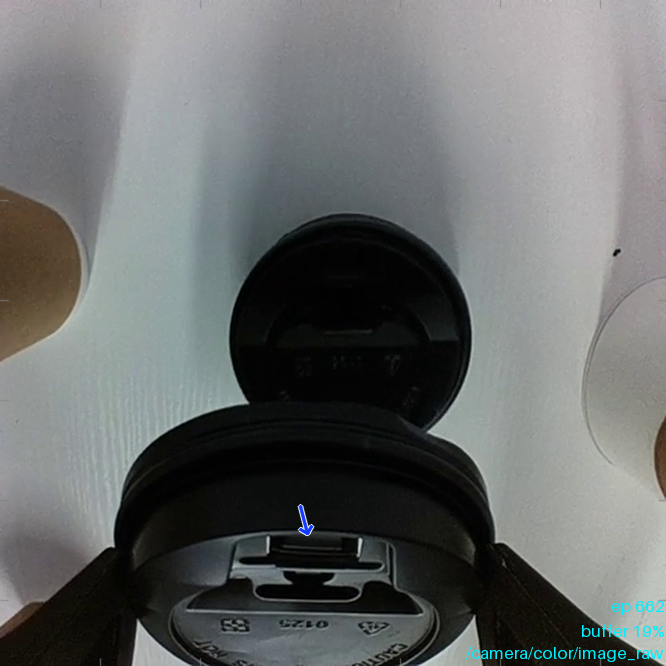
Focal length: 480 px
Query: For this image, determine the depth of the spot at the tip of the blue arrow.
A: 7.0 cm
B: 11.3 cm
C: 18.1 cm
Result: A: 7.0 cm
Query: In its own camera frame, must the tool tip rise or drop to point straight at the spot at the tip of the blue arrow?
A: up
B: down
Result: A: up
